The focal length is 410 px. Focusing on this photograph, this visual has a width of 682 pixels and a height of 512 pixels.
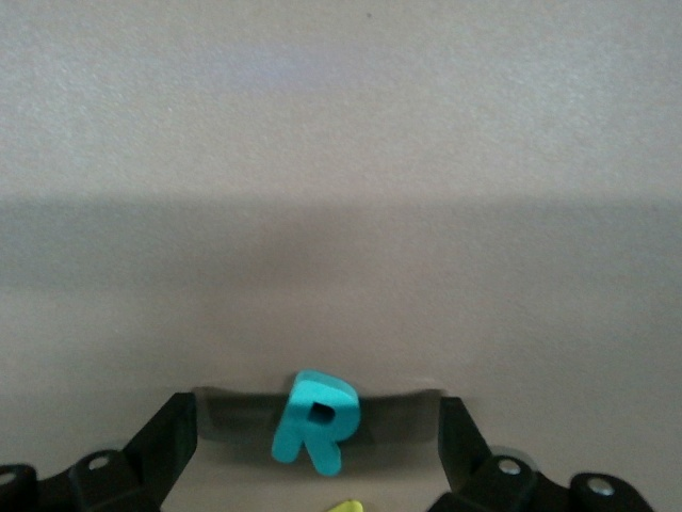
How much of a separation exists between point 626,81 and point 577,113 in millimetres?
17

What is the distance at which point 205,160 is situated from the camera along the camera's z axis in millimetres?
129

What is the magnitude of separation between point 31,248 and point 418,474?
0.157 meters

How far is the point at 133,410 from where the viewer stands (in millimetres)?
148

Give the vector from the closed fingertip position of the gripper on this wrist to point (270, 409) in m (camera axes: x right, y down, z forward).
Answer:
(-0.016, -0.009, -0.016)

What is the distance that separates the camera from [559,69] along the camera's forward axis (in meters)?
0.123

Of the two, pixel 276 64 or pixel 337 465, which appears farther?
pixel 337 465

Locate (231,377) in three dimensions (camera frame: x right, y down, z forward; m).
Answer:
(-0.040, 0.041, 0.145)

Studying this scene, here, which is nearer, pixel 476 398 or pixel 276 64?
pixel 276 64

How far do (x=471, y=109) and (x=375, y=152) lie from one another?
0.032 meters

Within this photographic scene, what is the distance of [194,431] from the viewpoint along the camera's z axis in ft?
0.488

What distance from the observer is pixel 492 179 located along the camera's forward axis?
0.131 metres

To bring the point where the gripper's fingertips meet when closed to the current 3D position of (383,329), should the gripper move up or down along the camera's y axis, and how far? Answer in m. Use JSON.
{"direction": "up", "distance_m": 0.039}

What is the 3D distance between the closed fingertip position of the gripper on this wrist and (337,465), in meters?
0.024

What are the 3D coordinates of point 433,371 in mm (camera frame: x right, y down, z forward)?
(31, 39, 145)

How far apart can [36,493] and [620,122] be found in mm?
190

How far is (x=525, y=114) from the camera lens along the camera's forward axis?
4.97 inches

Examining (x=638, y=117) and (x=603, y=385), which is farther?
(x=603, y=385)

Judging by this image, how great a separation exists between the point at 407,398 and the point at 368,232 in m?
0.062

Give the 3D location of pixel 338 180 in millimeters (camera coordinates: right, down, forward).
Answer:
(-2, -25, 130)

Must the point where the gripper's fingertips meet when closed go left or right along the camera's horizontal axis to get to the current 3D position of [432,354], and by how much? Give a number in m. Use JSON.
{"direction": "right", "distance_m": 0.041}

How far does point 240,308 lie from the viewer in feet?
0.458

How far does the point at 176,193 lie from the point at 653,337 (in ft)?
0.554

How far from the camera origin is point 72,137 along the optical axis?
4.99 inches

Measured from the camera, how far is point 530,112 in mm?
126
